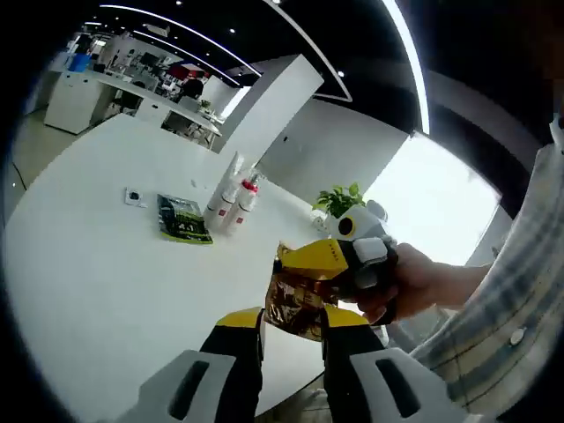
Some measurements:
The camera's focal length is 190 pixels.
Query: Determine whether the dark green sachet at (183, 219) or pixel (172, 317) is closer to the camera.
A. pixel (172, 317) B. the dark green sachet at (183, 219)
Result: A
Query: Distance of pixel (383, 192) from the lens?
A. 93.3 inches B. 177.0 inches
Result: A
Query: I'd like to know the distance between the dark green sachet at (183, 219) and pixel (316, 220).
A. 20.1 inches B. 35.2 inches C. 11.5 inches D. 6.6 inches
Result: B
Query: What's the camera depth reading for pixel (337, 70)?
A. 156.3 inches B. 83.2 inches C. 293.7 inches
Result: B
